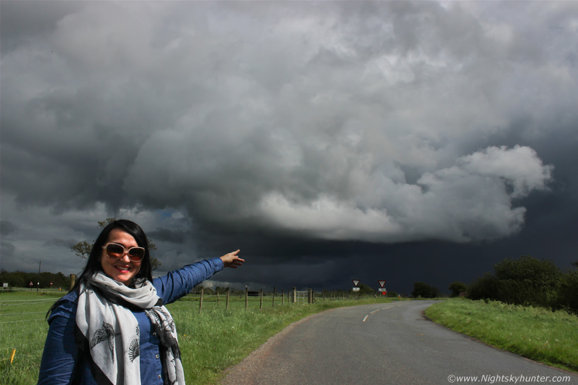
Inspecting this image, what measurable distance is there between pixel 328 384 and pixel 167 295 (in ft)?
16.9

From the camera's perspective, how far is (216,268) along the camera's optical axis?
119 inches

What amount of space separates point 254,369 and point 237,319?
23.6 ft

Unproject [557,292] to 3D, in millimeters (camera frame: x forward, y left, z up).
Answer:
(32125, -22682, -8416)

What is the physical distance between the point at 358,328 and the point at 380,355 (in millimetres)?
6629

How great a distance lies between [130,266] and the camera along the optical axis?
7.70ft

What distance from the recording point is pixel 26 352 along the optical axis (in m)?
6.90

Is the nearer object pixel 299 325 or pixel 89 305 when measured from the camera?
pixel 89 305

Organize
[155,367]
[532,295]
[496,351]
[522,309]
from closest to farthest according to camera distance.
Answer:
[155,367], [496,351], [522,309], [532,295]

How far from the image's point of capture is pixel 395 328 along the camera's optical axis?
53.9 ft

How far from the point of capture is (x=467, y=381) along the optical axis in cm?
719

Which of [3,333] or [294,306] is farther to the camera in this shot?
[294,306]

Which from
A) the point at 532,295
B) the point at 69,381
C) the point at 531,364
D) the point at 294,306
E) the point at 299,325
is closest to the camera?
the point at 69,381

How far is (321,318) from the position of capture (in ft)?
71.3

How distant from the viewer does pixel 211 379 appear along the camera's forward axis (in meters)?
6.75

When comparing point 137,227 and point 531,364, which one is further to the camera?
point 531,364

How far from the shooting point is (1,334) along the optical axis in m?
9.61

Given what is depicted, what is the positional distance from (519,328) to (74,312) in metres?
16.1

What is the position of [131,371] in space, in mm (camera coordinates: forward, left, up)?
(2031, 842, -957)

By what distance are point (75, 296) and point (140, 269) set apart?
1.70 feet

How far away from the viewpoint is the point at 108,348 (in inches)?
76.9

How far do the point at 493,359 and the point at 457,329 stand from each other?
7.57m

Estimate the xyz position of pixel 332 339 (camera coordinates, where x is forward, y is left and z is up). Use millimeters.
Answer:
(12352, -1407, -4787)
